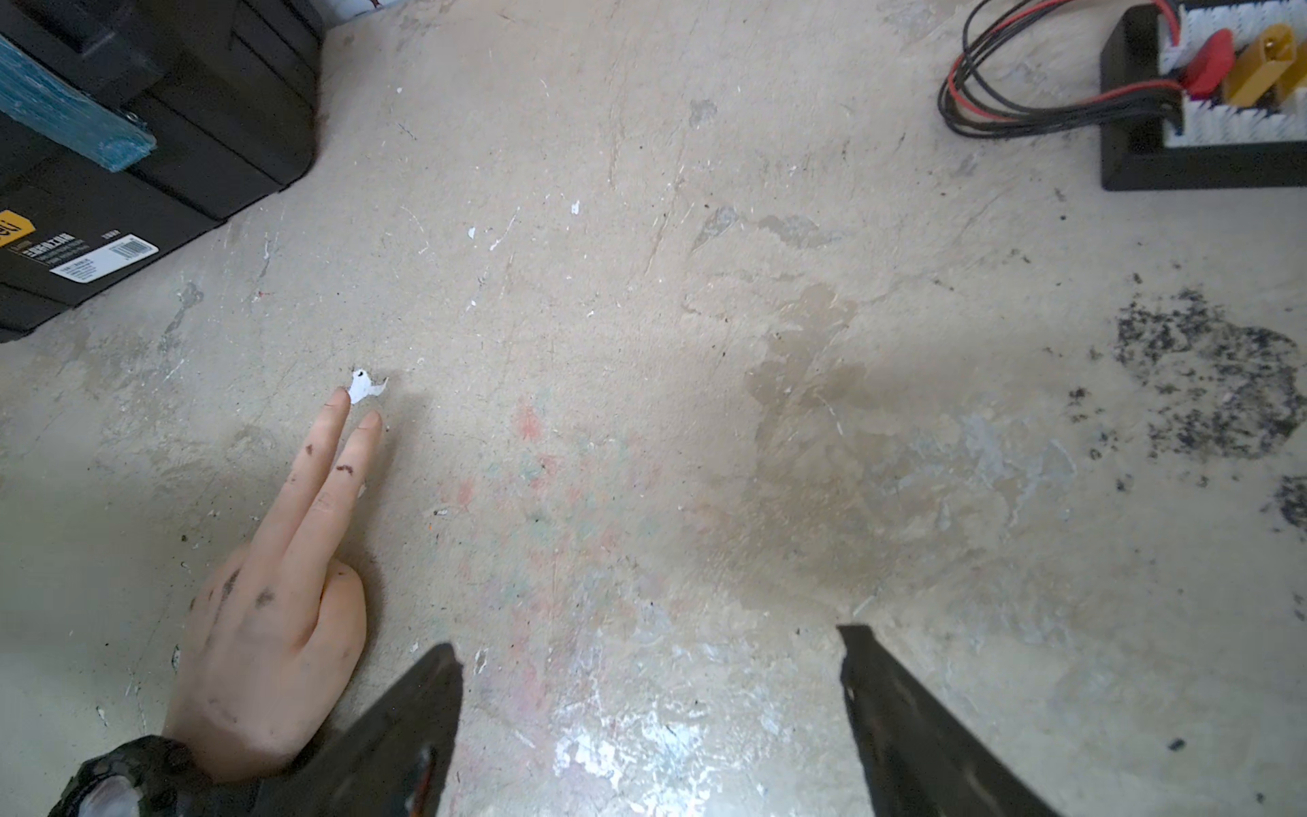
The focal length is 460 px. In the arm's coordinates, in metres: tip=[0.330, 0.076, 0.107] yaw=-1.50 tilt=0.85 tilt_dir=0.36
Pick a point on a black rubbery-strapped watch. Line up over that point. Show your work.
Black rubbery-strapped watch: pixel (143, 781)
Spot straight below the gripper: (729, 628)
Gap right in the image ≈ -0.216 m
Gap up in the image ≈ -0.053 m
Image right, in the arm's axes = (cos(yaw), sin(yaw)) = (cos(-1.50), sin(-1.50)) = (0.071, -0.997)
Image up, in the arm's axes = (-sin(yaw), cos(yaw)) = (0.997, 0.071)
Move = gap right * image right + gap up * image up = -0.216 * (0.071, -0.997) + (-0.053) * (0.997, 0.071) = (-0.068, 0.212) m
Target = tip + move = (0.330, 0.076) + (-0.068, 0.212) = (0.262, 0.288) m
Length of the move = sqrt((-0.068)^2 + 0.212^2) = 0.223 m
Lined up already (within 0.02 m)? 0.223 >= 0.02, so no
